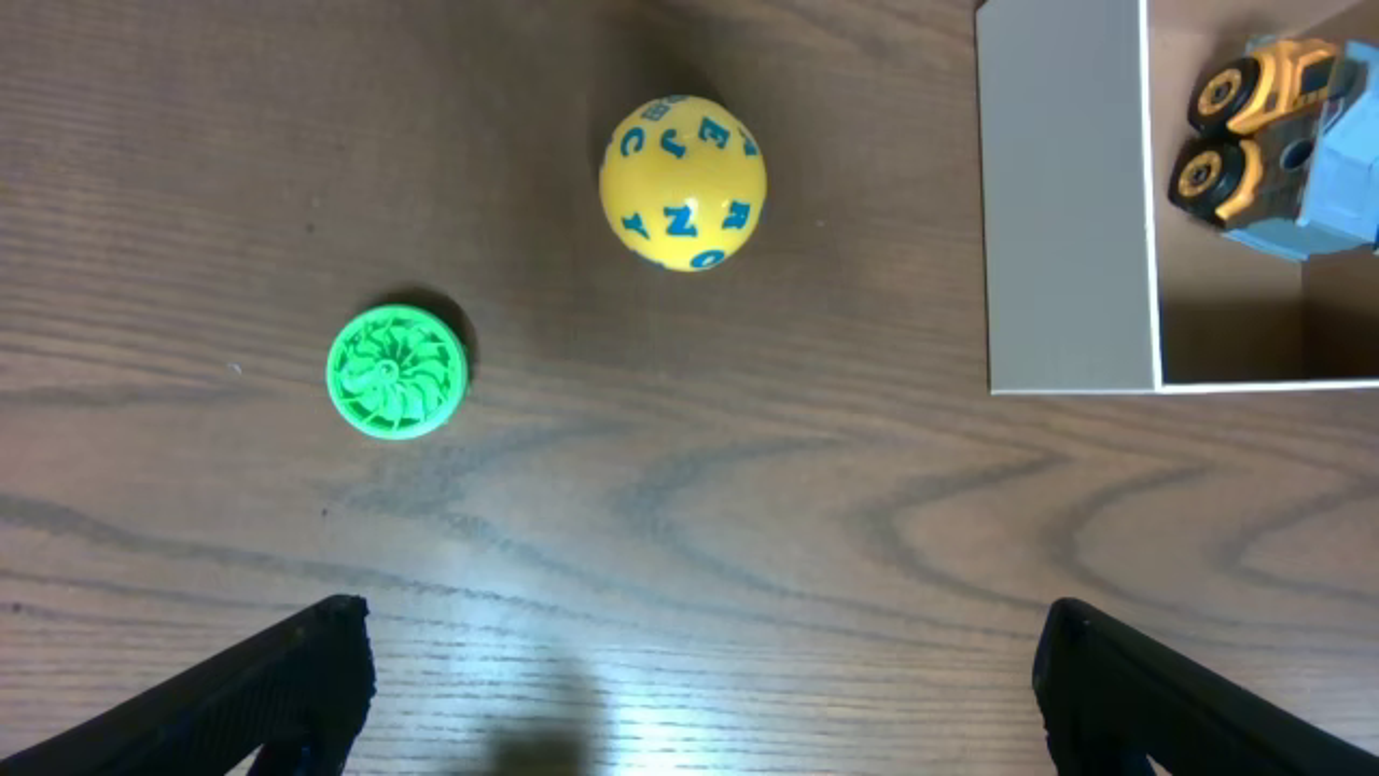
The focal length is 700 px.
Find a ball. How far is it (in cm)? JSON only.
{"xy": [681, 173], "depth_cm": 24.7}
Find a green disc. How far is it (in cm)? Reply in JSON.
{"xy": [395, 365], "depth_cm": 26.6}
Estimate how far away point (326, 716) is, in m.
0.088
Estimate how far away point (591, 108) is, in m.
0.305
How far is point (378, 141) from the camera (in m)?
0.290
